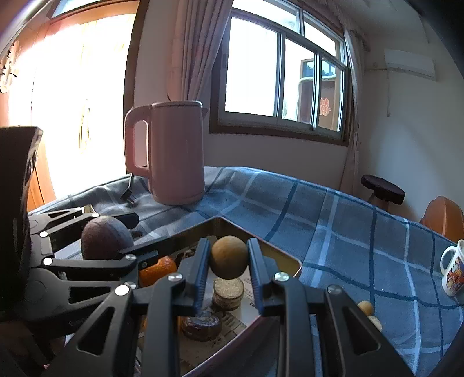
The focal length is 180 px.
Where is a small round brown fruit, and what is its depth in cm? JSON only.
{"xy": [229, 251], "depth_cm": 10.5}
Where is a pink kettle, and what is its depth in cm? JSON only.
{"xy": [174, 172], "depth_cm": 37.1}
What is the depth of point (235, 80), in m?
1.106
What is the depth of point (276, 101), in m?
1.318
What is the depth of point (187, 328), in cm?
12.8
